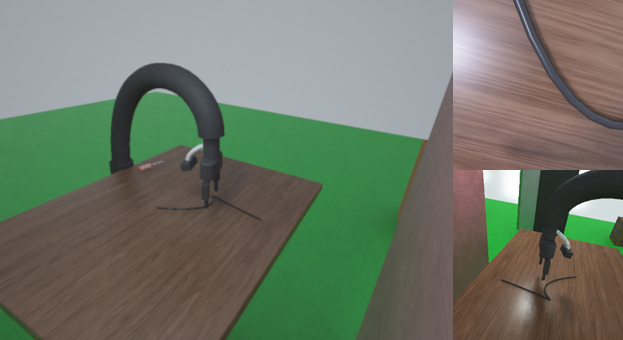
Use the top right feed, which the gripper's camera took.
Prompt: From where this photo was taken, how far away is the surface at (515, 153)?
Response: I'd say 14.9 cm.

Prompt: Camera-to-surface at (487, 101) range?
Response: Depth: 14.3 cm.

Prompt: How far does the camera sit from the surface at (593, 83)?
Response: It's about 13.6 cm away.

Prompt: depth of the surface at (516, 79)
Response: I'd estimate 13.9 cm.

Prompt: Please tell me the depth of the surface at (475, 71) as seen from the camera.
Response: Estimated at 14.0 cm.

